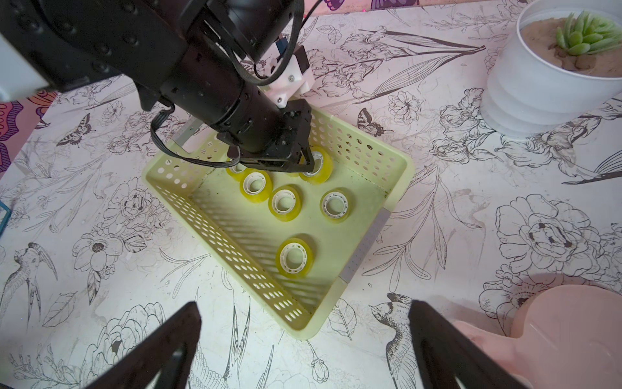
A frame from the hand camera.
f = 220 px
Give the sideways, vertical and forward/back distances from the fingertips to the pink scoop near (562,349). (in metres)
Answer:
For the jaws to reach the pink scoop near (562,349), they need to travel 0.261 m to the right, 0.145 m down and 0.072 m forward.
